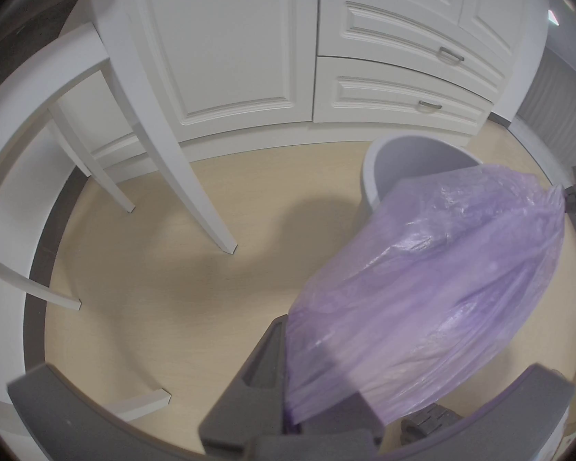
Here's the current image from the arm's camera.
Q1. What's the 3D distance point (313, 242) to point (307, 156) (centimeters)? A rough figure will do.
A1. 28 cm or so.

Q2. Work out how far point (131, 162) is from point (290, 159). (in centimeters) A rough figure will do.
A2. It comes to 52 cm.

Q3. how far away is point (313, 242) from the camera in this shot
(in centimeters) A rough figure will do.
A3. 37 cm from the camera.

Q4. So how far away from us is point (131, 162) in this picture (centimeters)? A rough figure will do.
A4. Roughly 44 cm from the viewpoint.

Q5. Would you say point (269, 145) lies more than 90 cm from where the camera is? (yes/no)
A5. No

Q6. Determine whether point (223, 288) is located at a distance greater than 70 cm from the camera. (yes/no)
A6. No

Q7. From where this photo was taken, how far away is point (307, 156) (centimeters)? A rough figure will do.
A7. Around 50 cm.

